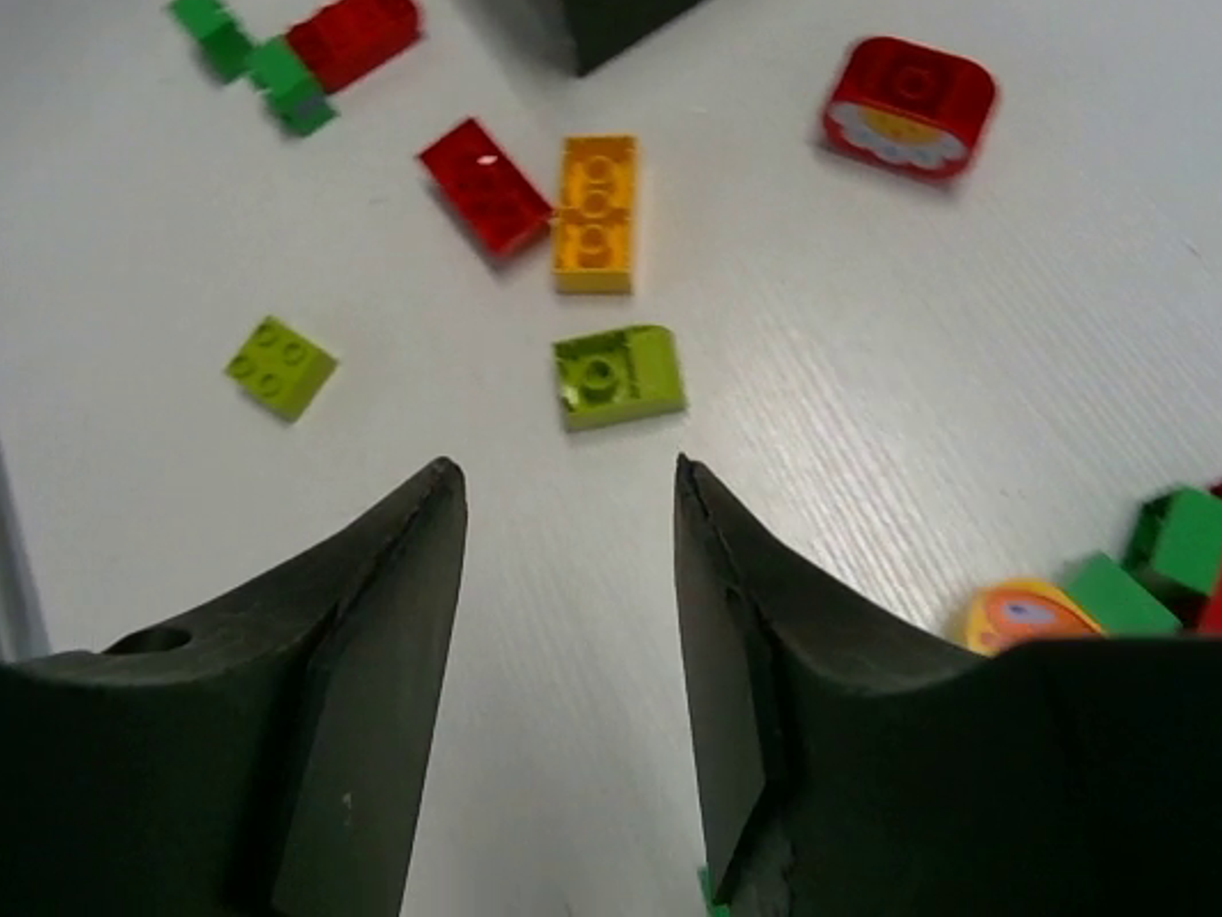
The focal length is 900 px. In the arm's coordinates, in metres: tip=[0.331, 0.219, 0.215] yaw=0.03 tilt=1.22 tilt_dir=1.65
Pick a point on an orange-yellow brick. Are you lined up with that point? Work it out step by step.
Orange-yellow brick: at (592, 218)
Spot straight below the gripper: (662, 594)
Error right in the image ≈ -0.026 m
Error up in the image ≈ 0.150 m
Image right, in the arm's axes = (cos(yaw), sin(yaw)) = (cos(0.03), sin(0.03)) = (1.000, 0.030)
Image up, in the arm's axes = (-sin(yaw), cos(yaw)) = (-0.030, 1.000)
Move = error right × image right + error up × image up = -0.026 × (1.000, 0.030) + 0.150 × (-0.030, 1.000) = (-0.030, 0.149) m
Goal = tip + move = (0.331, 0.219) + (-0.030, 0.149) = (0.301, 0.368) m
Distance to move = √((-0.030)² + 0.149²) = 0.152 m
Lined up (within 0.02 m)? 0.152 ≥ 0.02, so no
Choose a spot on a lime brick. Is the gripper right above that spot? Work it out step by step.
Lime brick: at (280, 367)
Spot straight below the gripper: (662, 594)
Error right in the image ≈ -0.156 m
Error up in the image ≈ 0.091 m
Image right, in the arm's axes = (cos(yaw), sin(yaw)) = (cos(0.03), sin(0.03)) = (1.000, 0.030)
Image up, in the arm's axes = (-sin(yaw), cos(yaw)) = (-0.030, 1.000)
Move = error right × image right + error up × image up = -0.156 × (1.000, 0.030) + 0.091 × (-0.030, 1.000) = (-0.159, 0.086) m
Goal = tip + move = (0.331, 0.219) + (-0.159, 0.086) = (0.172, 0.305) m
Distance to move = √((-0.159)² + 0.086²) = 0.181 m
Lined up (within 0.02 m)? 0.181 ≥ 0.02, so no
